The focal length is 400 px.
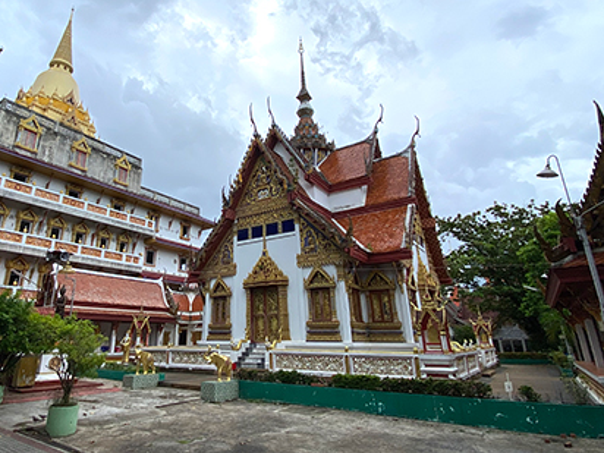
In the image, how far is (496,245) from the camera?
96.1 feet

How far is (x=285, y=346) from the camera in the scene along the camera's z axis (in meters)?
14.9

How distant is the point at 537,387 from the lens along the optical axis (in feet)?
43.4

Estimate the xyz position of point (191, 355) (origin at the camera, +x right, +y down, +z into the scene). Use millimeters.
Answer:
(-4463, 5071, 15822)

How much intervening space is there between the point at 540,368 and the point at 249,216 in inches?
640

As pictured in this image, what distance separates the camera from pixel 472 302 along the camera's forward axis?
29288 mm

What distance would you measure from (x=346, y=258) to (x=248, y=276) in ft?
14.4

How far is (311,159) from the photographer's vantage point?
882 inches

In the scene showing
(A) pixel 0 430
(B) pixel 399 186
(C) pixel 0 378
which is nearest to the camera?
(A) pixel 0 430

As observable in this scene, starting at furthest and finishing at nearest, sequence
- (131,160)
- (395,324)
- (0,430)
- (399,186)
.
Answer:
(131,160) → (399,186) → (395,324) → (0,430)

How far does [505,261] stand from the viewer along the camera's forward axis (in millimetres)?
28016

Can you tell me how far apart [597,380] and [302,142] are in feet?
56.1

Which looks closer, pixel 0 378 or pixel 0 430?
pixel 0 430

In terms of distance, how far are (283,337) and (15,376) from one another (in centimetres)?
917

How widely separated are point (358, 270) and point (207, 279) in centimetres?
690

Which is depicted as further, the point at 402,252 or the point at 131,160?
the point at 131,160

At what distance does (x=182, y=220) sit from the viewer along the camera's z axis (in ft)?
113

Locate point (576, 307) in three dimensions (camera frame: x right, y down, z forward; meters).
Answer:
(5.98, 1.73, 10.27)

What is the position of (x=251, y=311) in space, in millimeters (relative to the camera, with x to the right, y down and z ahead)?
(-2160, 3406, 16491)

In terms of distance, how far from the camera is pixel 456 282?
29.2 m

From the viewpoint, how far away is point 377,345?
14307 mm

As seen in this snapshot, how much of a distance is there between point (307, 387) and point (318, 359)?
184cm
